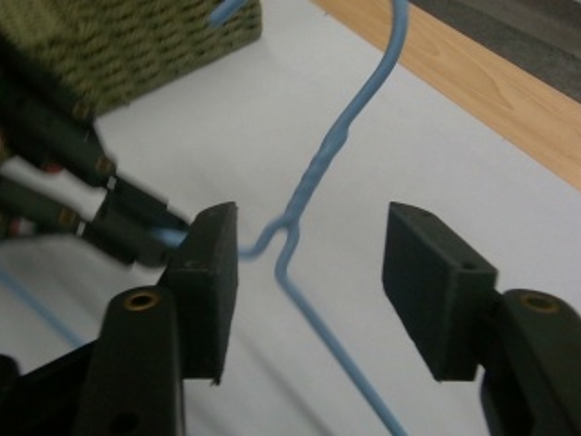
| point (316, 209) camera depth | 26 cm |
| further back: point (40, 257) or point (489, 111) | point (489, 111) |
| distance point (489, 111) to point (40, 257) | 35 cm |
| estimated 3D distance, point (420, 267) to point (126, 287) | 19 cm |
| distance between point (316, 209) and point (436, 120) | 12 cm |
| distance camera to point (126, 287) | 23 cm |
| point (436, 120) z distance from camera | 30 cm |
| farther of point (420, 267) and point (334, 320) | point (334, 320) |
